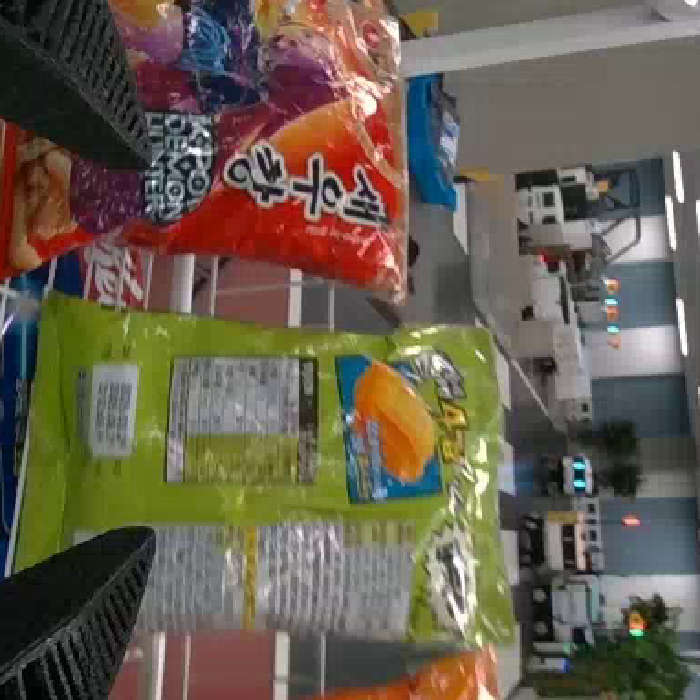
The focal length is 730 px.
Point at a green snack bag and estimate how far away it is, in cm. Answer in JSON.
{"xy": [306, 468], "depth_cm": 32.2}
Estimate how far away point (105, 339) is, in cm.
31.3
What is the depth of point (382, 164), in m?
0.38
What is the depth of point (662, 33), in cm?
40.6
